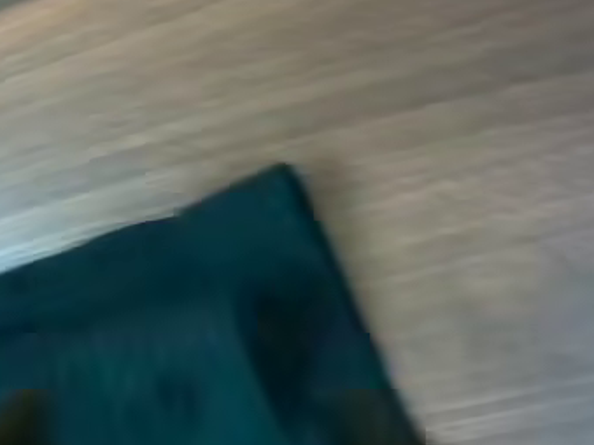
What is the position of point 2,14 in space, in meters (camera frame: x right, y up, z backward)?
(-0.138, 0.098, -0.244)

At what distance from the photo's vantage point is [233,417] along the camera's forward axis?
0.201 metres

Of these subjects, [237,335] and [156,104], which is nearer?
[237,335]

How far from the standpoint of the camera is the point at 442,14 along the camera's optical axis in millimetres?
221

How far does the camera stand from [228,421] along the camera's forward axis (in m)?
0.201

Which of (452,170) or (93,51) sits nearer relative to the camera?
(452,170)

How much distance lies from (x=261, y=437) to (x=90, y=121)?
0.466 feet

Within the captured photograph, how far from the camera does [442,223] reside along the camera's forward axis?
0.209 meters

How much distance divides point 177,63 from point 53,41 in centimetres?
6.2

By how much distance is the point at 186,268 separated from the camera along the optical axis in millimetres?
212

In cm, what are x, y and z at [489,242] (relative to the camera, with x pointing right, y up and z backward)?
(6.4, -0.7, -20.6)

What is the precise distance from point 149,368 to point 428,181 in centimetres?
12.1

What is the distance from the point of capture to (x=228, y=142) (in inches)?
8.74

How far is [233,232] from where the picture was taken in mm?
212

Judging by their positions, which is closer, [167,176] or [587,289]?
[587,289]

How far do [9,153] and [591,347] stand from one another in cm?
23.0

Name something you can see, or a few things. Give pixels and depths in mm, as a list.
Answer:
- shorts (79, 393): 207 mm

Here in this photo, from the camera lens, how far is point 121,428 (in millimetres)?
203
